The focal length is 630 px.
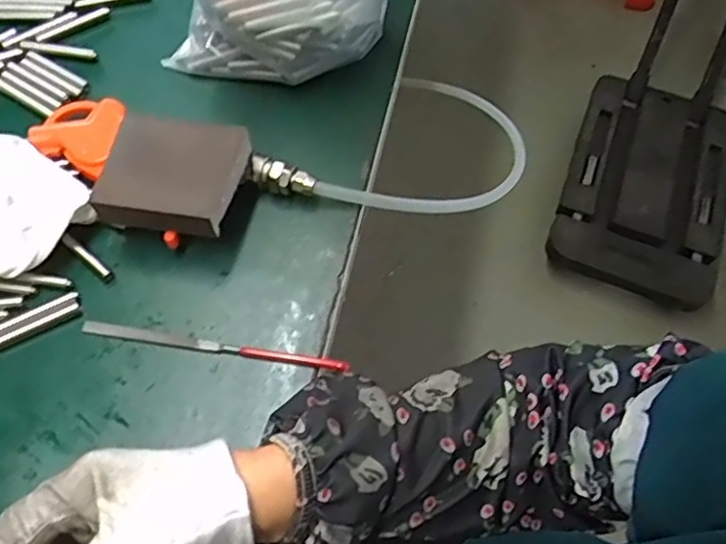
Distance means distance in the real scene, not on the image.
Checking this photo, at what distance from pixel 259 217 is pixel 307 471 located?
0.188 meters

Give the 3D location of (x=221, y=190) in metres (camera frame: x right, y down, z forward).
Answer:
(-0.084, -0.049, 0.377)

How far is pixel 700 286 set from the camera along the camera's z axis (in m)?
1.193

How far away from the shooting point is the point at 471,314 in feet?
4.278

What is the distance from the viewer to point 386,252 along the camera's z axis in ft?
4.126

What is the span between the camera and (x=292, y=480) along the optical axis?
0.292 meters

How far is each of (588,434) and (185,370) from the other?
225 millimetres

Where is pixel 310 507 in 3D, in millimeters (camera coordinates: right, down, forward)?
(-24, 109, 294)

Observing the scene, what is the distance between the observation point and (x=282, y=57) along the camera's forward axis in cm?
44.0

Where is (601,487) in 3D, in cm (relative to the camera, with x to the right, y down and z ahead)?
(11.8, 10.6, 31.4)

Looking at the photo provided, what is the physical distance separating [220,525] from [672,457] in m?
0.201

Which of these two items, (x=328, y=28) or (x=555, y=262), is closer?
(x=328, y=28)

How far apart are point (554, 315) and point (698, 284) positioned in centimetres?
27.0

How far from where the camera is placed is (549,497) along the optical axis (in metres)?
0.343

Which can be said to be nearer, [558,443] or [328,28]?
[558,443]

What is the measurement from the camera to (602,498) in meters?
0.324

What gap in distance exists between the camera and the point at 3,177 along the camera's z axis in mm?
402

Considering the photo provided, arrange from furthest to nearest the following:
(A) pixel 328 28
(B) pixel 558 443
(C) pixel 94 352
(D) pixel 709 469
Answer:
(A) pixel 328 28 → (C) pixel 94 352 → (B) pixel 558 443 → (D) pixel 709 469

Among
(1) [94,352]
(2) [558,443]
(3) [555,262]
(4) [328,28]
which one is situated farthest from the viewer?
(3) [555,262]

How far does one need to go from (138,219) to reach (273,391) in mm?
132

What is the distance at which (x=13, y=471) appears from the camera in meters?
0.344

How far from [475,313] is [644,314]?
32.9 centimetres

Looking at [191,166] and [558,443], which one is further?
[191,166]
